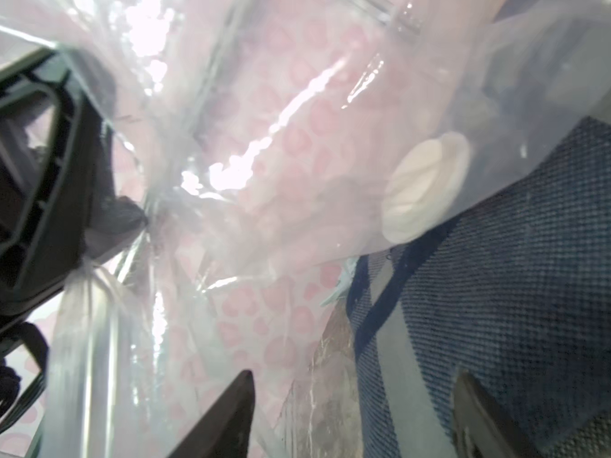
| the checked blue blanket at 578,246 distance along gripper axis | 2.3 cm |
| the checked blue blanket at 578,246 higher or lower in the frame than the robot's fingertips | Higher |
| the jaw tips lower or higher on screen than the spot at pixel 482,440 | Higher |
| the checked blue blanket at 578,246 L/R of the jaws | Right |
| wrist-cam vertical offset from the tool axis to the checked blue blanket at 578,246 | Up: 3.4 cm |
